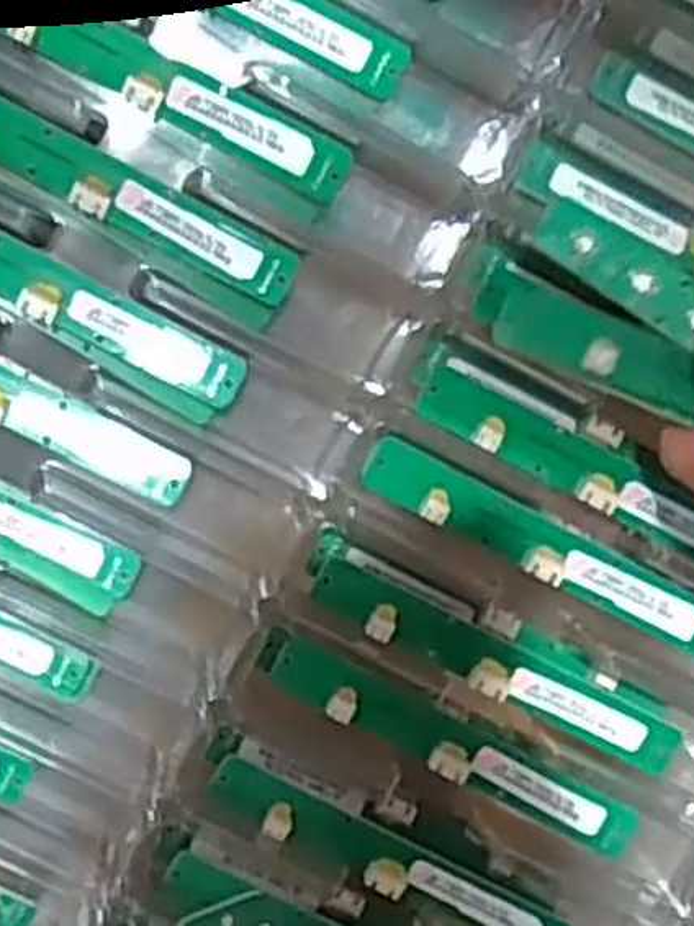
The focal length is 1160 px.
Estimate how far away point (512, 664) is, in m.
0.402
